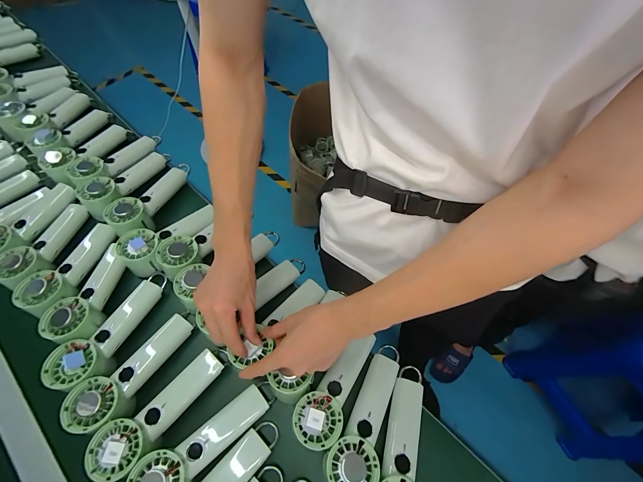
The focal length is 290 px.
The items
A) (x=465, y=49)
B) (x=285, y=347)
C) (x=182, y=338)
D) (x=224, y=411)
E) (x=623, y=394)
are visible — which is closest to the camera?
(x=465, y=49)

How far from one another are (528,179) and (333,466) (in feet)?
1.237

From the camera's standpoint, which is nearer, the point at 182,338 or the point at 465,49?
the point at 465,49

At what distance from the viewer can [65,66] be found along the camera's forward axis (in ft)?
2.595

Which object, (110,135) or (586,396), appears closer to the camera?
(110,135)

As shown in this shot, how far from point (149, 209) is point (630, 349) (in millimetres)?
1331

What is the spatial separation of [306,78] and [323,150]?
1.082ft

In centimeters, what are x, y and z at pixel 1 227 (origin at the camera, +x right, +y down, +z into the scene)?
(-55.0, -2.3, 49.9)

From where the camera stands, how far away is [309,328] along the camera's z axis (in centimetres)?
33.4

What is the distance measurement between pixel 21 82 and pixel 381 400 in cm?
108.0

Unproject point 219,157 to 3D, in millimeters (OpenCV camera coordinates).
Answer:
(-126, -104, 359)

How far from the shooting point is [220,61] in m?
0.323

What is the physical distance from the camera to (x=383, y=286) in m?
0.312

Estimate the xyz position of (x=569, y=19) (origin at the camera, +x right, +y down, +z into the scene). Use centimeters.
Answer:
(12.3, -11.0, 14.4)

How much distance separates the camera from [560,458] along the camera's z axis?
1.231 meters

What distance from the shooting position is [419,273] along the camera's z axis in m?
0.287

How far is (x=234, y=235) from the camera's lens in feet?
1.224

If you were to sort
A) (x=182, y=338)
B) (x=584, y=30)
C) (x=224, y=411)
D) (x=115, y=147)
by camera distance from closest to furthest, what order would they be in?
(x=584, y=30)
(x=224, y=411)
(x=182, y=338)
(x=115, y=147)

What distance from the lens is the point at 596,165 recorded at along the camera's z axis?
189mm

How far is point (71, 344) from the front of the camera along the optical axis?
41.0 cm

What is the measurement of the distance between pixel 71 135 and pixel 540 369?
157.4 centimetres

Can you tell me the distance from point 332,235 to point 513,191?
0.719ft

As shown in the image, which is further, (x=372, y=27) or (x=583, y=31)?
(x=372, y=27)
